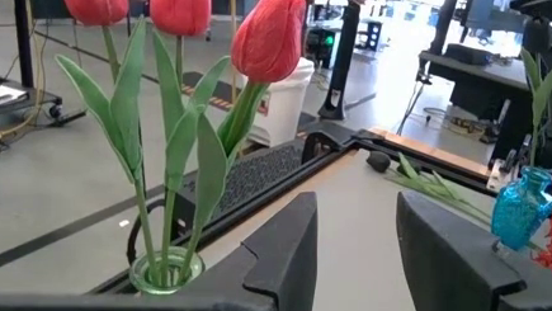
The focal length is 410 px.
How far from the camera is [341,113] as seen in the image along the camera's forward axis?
355.6cm

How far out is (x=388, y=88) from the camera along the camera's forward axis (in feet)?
15.358

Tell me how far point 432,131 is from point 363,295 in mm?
3374

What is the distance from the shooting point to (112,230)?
1902 millimetres

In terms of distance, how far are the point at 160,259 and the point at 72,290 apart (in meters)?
1.480

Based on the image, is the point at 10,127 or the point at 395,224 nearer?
the point at 395,224

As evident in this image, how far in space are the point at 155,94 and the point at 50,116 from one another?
945mm

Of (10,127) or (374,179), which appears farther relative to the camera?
(10,127)

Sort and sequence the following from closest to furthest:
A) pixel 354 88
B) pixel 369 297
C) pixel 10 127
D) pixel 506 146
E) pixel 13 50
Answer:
1. pixel 369 297
2. pixel 506 146
3. pixel 10 127
4. pixel 13 50
5. pixel 354 88

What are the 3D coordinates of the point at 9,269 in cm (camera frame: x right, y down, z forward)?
(-97.8, 42.2, 163.2)

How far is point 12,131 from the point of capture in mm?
2519

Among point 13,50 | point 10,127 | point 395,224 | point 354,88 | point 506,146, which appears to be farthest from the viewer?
point 354,88

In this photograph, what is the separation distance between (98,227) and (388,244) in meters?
1.633

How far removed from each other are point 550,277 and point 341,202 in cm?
62.7

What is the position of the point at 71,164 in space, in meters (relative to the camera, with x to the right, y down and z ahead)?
(-1.110, 0.047, 2.376)

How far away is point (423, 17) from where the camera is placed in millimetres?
4956

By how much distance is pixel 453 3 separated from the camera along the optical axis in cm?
131.7

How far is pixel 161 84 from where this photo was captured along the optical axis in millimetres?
293

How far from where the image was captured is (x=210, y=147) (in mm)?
213

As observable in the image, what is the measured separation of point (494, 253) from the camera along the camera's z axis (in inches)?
2.66

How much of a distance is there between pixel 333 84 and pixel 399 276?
10.192 ft

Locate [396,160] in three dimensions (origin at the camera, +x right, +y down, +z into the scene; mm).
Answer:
(252, 11, 837)

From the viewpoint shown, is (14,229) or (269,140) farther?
(269,140)
